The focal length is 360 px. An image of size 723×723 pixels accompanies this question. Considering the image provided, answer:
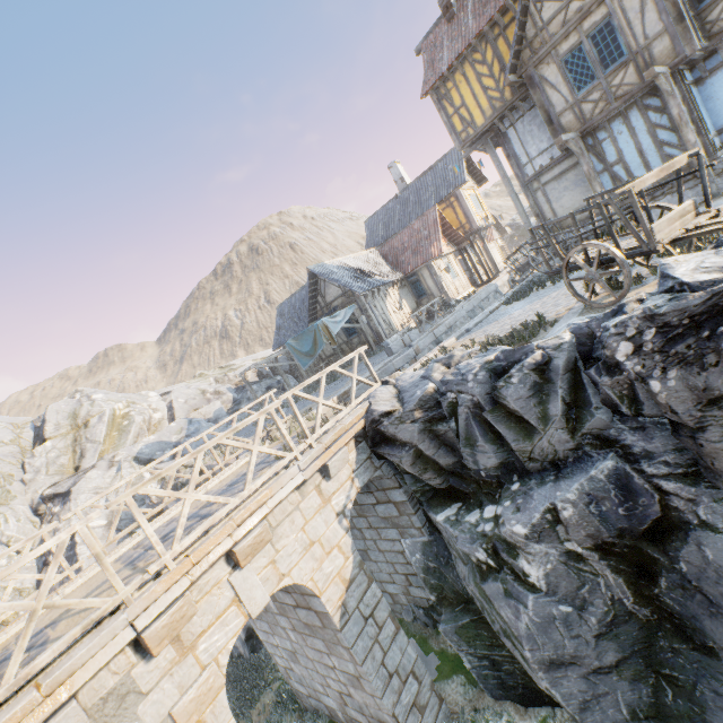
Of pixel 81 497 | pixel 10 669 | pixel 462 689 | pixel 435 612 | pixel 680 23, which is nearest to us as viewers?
pixel 10 669

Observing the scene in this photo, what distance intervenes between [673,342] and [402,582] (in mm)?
8821

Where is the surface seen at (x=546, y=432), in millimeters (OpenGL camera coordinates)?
(2908, -1112, -5691)

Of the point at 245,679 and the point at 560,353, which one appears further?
the point at 245,679

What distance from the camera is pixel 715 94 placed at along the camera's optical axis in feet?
37.5

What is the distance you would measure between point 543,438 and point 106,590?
7.27 m

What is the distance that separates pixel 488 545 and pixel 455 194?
25.1 m

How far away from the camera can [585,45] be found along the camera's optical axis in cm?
1174

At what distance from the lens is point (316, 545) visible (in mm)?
6617

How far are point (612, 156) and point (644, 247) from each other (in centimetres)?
1021

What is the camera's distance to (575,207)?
15.9 metres

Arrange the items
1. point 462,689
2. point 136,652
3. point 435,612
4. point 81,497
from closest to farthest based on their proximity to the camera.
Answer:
point 136,652, point 462,689, point 435,612, point 81,497

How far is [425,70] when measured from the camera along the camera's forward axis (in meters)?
17.8

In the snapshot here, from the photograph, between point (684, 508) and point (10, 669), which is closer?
point (10, 669)

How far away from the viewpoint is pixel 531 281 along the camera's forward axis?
44.0 feet

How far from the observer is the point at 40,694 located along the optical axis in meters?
3.66

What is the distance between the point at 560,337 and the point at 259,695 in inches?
506

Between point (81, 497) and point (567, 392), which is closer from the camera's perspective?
point (567, 392)

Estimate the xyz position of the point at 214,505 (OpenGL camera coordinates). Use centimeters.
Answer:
(-291, -284, -713)

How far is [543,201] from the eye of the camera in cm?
1664

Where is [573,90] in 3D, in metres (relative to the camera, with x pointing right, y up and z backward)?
(7.32, 9.36, -12.50)

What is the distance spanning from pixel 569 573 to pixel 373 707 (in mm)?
4641

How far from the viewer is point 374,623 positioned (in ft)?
22.7
